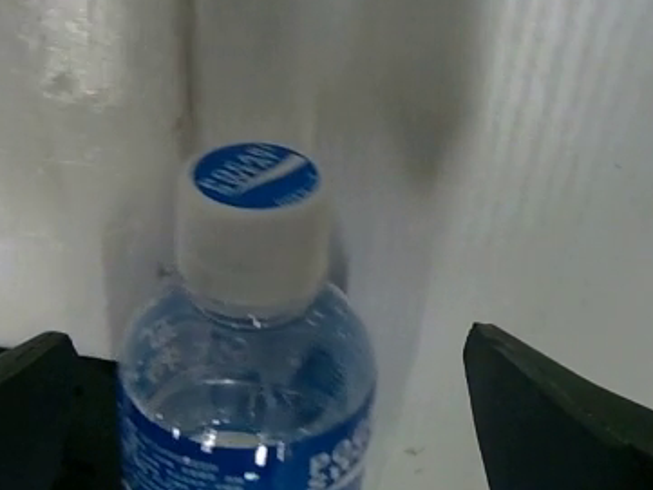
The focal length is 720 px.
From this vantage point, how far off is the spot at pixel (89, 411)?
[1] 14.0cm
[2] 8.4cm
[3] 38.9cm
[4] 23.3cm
4

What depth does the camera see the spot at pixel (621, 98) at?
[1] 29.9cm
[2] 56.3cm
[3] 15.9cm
3

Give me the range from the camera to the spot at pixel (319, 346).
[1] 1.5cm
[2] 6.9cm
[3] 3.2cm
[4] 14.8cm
4

